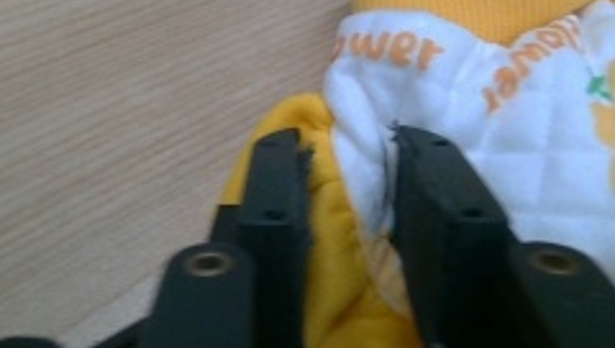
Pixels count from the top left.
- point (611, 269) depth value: 86 mm
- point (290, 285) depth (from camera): 74 mm
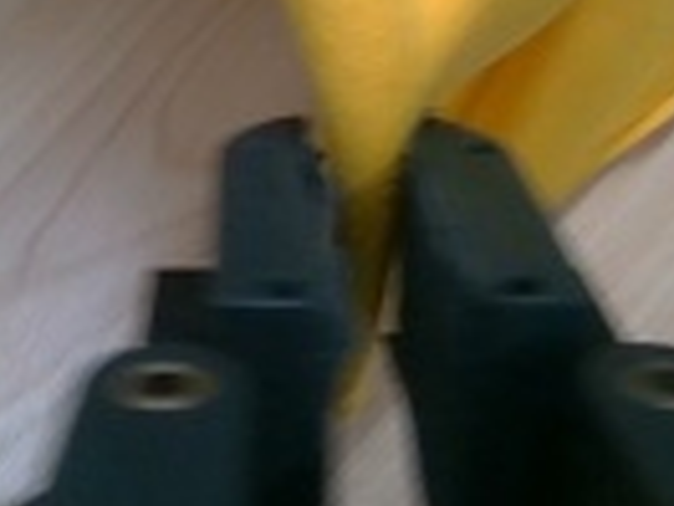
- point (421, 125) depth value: 106 mm
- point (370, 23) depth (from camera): 97 mm
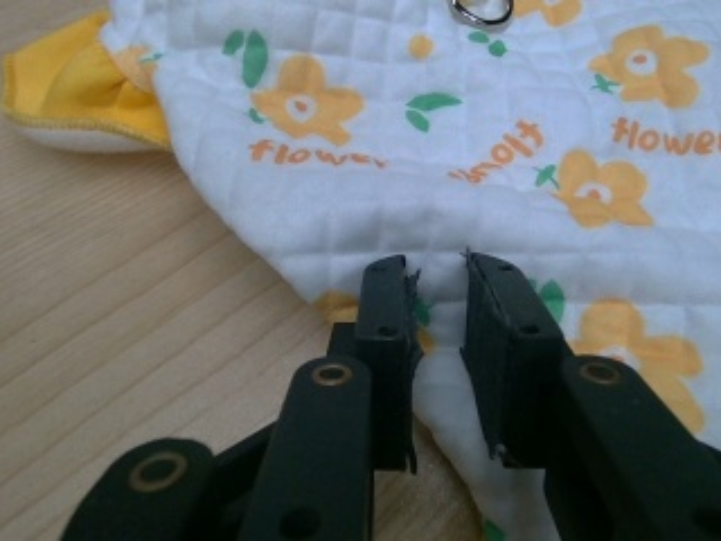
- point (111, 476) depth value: 58 mm
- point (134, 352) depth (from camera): 118 mm
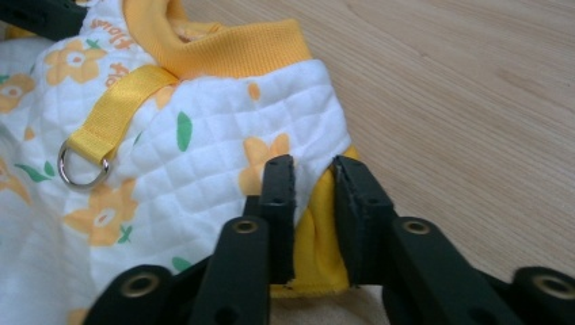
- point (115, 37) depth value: 134 mm
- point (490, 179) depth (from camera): 114 mm
